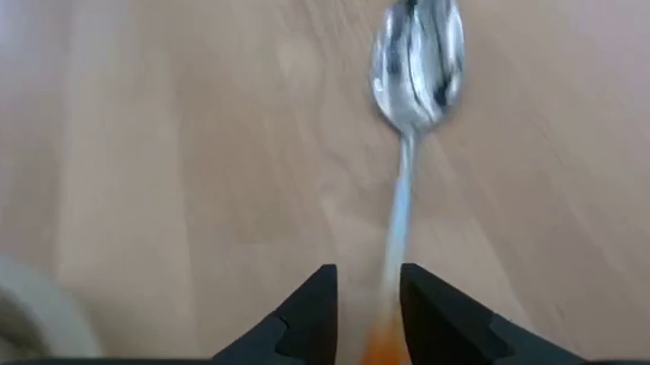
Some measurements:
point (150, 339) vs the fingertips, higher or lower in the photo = lower
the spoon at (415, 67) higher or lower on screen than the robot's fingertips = higher
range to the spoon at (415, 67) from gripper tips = 0.079m
